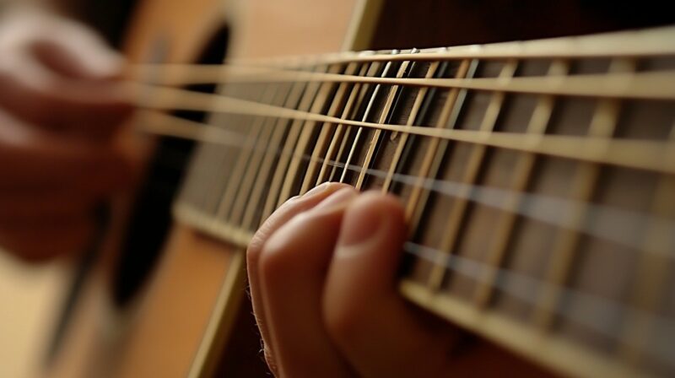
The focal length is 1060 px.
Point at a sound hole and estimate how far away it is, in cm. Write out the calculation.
Position in the image: (159, 195)
Endpoints: (119, 304), (223, 25)
Apparent size = sqrt((223 - 119)**2 + (304 - 25)**2) = 298 px
Actual size ~ 10.6 cm
Depth = focal length * actual size / apparent size = 1060 * 10.6 / 298 = 37.7 cm
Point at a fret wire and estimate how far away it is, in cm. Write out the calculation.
Position in the image: (581, 193)
Endpoints: (541, 330), (624, 59)
Apparent size = sqrt((624 - 541)**2 + (330 - 59)**2) = 283 px
Actual size ~ 3.9 cm
Depth = focal length * actual size / apparent size = 1060 * 3.9 / 283 = 14.6 cm
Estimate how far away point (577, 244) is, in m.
0.15
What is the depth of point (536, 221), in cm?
15.1
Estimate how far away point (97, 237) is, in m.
0.41
